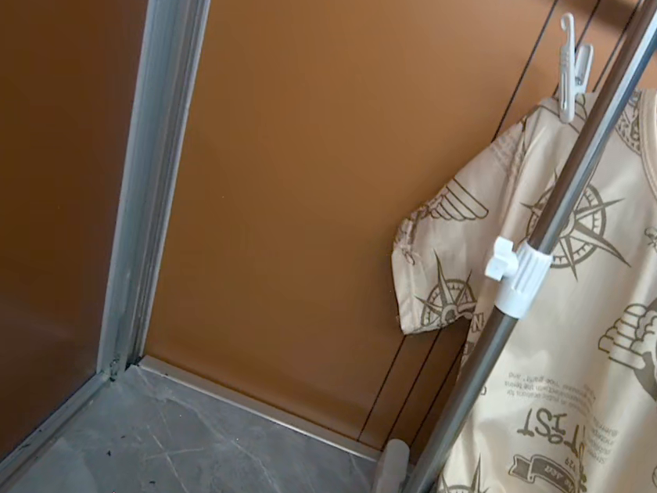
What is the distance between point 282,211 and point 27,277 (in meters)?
0.253

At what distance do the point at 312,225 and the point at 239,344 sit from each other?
20.2 centimetres

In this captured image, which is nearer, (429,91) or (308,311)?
(429,91)

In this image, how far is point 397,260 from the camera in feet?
1.929

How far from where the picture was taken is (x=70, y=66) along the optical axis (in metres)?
0.498

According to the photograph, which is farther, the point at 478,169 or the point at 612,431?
the point at 478,169

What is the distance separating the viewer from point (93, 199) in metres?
0.603

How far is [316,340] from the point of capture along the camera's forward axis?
710 mm

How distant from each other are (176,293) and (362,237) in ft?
0.871

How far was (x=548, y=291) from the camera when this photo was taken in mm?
413

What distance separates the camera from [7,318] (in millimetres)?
537

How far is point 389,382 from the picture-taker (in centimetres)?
70.3

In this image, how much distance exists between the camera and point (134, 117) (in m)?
0.617

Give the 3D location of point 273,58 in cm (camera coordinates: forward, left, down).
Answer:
(60.3, 5.0, -18.2)

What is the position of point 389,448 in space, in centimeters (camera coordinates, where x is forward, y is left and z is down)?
(67.1, -8.1, 25.1)

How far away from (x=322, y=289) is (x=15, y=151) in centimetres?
33.0

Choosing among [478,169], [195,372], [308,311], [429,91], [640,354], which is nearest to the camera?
[640,354]

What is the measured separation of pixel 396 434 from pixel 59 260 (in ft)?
1.475

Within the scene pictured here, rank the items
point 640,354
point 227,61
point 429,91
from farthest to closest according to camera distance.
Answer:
point 227,61, point 429,91, point 640,354

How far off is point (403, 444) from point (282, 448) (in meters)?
0.156

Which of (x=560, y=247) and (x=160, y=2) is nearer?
(x=560, y=247)

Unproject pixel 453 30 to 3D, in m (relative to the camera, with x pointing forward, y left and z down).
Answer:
(0.539, -0.129, -0.201)

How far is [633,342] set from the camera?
36.3 cm
